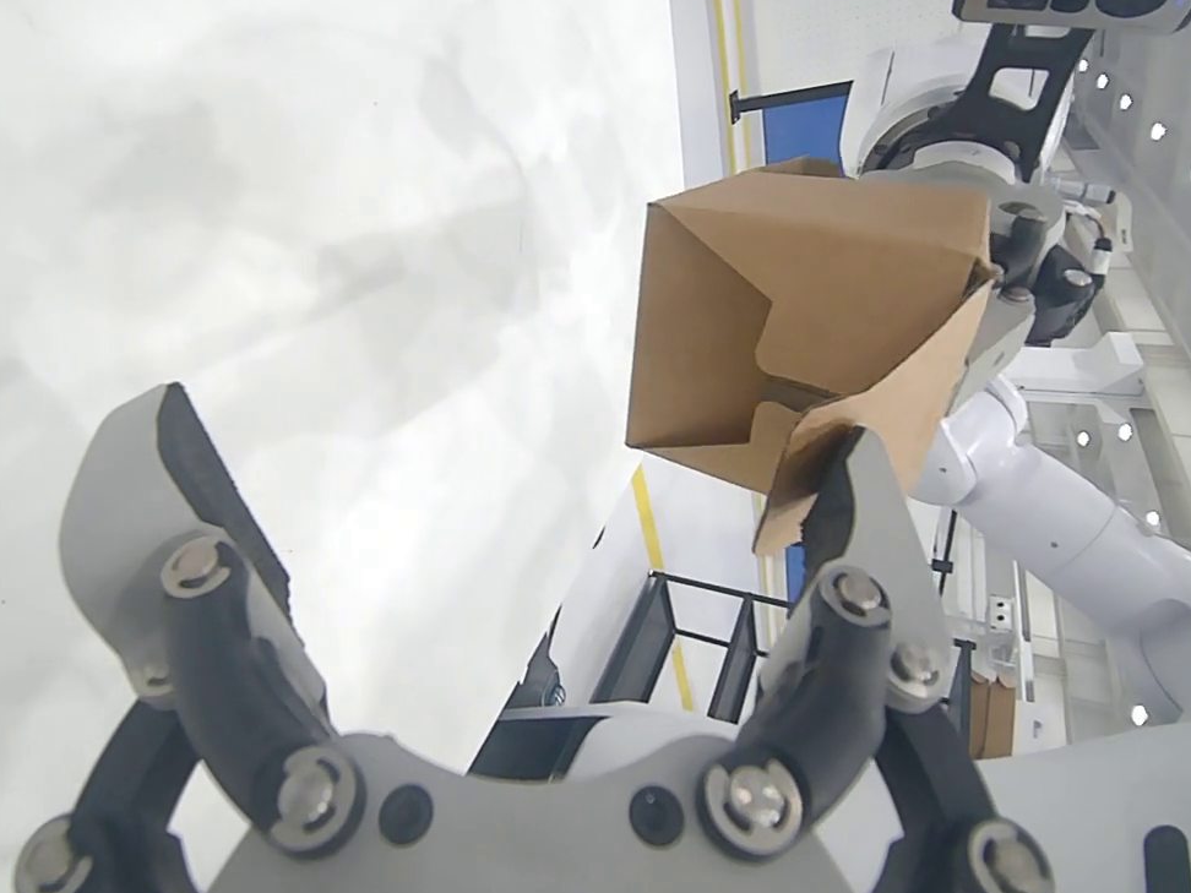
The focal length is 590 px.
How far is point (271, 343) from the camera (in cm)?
24.1
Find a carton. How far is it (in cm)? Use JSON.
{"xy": [805, 304], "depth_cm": 14.1}
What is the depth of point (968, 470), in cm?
49.7
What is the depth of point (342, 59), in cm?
25.4
